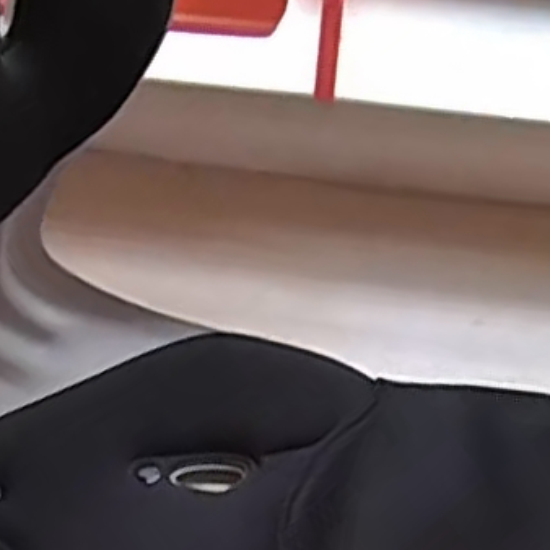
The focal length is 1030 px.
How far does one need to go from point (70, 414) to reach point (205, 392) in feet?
0.294

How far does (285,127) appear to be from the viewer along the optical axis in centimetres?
76.0

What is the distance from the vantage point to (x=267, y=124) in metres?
0.762

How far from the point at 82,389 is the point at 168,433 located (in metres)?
0.066

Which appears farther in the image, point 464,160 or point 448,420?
point 464,160

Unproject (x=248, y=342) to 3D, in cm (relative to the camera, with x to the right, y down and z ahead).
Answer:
(-1.9, 4.7, 72.4)

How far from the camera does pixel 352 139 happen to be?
30.13 inches

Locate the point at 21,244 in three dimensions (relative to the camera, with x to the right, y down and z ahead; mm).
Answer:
(-161, -19, 659)

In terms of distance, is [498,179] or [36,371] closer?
[36,371]

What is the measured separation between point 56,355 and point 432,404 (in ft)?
0.828

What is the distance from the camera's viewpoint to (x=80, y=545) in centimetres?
61.3

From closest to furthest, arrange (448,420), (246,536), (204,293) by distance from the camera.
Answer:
1. (246,536)
2. (448,420)
3. (204,293)

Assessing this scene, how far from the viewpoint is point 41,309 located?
0.675m

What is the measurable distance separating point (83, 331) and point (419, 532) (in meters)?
0.255

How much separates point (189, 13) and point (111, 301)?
20.4 cm

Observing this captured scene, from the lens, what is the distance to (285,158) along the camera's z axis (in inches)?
31.39

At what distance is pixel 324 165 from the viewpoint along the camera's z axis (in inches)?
31.44

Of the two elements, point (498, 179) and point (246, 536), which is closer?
point (246, 536)

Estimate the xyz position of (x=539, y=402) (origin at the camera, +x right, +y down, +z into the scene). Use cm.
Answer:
(18.0, 8.7, 69.9)

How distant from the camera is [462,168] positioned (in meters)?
0.788

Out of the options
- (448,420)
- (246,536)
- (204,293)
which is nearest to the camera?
(246,536)

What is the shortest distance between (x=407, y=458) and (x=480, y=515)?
5.8cm

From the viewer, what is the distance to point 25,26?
47.9cm
